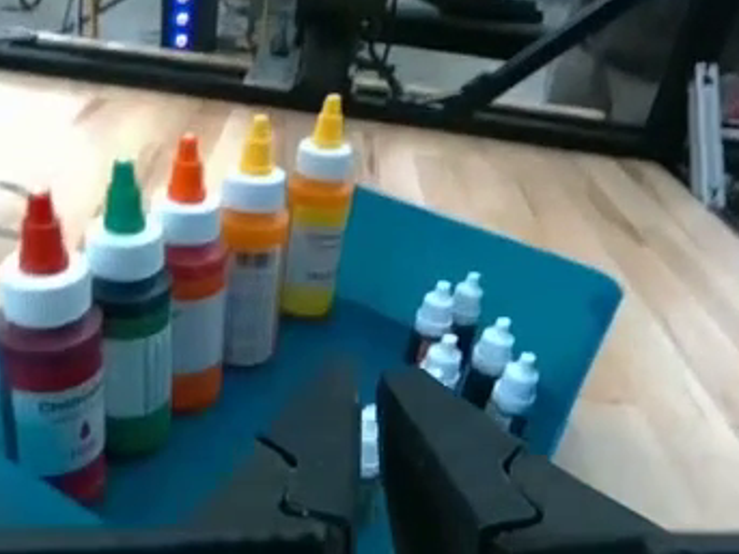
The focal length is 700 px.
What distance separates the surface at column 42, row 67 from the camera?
approximately 25.3 inches
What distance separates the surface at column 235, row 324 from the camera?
approximately 12.7 inches
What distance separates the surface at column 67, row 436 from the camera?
approximately 9.0 inches
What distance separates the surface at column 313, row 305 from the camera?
approximately 14.7 inches
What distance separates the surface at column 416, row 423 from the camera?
approximately 3.2 inches
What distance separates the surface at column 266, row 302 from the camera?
approximately 12.7 inches
